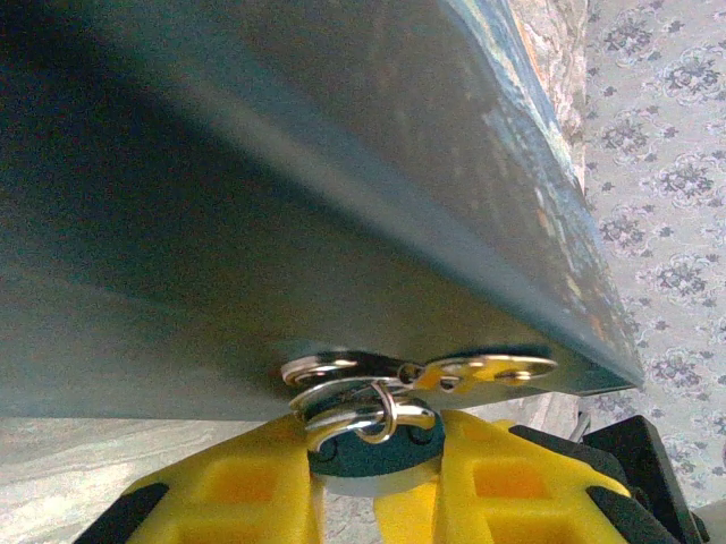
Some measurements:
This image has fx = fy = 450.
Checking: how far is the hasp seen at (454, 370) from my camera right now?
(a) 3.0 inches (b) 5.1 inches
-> (a) 3.0 inches
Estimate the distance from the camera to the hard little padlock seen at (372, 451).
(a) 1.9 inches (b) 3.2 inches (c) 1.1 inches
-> (b) 3.2 inches
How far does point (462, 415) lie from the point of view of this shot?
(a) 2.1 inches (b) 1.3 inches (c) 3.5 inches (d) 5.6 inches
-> (c) 3.5 inches
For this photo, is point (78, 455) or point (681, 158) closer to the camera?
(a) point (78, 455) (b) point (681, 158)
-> (a) point (78, 455)
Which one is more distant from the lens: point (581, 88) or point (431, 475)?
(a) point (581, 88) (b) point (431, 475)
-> (a) point (581, 88)
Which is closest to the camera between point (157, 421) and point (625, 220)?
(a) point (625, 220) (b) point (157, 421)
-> (b) point (157, 421)
